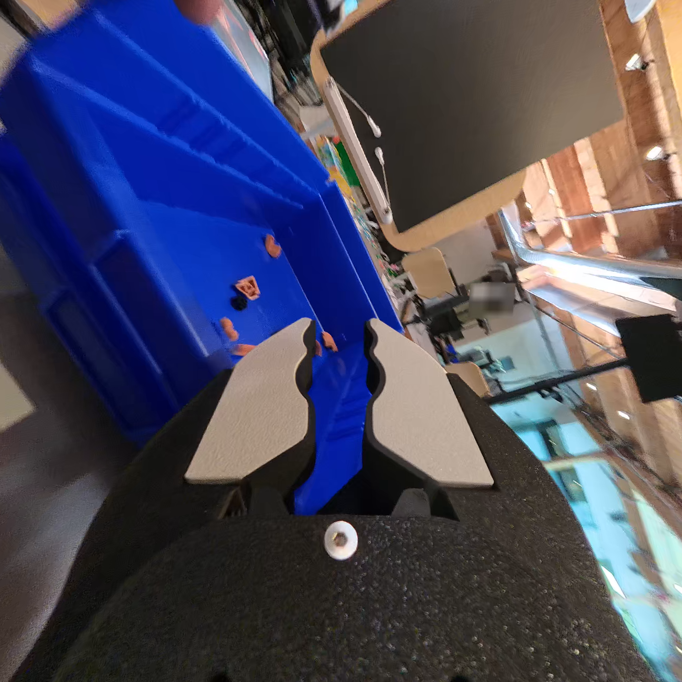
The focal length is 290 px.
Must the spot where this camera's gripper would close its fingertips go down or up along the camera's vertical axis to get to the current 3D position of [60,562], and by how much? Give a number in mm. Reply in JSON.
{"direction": "down", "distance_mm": 111}

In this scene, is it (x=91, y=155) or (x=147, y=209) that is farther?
(x=147, y=209)

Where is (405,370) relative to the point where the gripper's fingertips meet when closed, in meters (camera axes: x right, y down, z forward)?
(0.022, 0.018, -0.049)

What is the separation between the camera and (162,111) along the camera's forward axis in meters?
0.142

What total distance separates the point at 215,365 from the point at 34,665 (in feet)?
0.291

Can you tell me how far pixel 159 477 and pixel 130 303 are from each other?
0.276 ft

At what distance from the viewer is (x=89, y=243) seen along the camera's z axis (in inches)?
4.41

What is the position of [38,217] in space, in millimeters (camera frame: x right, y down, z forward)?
(-133, -54, 126)

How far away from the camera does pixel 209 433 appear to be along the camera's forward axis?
0.239 ft

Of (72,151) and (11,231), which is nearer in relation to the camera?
(72,151)

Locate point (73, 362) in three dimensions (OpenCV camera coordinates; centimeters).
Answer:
(-15.3, 1.2, 16.4)

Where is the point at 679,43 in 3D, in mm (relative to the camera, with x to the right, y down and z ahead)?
(2467, -2172, 2087)

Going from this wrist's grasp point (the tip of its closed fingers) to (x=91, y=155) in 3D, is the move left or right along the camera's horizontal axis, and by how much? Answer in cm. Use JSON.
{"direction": "left", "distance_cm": 9.3}

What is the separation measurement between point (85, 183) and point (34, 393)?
112 mm

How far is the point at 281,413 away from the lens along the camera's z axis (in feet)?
0.258

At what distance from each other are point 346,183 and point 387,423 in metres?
1.778

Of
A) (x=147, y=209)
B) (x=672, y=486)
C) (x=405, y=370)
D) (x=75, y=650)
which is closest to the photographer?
(x=75, y=650)

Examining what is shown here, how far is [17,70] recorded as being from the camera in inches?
3.94

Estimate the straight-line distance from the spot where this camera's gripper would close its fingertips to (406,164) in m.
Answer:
0.410

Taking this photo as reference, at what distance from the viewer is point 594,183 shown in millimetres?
4177

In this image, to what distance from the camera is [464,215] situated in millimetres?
458

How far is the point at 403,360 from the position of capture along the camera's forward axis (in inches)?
3.98

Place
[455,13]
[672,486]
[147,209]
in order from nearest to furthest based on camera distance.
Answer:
1. [147,209]
2. [455,13]
3. [672,486]

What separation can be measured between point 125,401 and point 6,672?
0.344 ft

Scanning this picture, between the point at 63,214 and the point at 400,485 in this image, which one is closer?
the point at 400,485

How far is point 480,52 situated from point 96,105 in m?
0.532

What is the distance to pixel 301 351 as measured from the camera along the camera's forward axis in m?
0.103
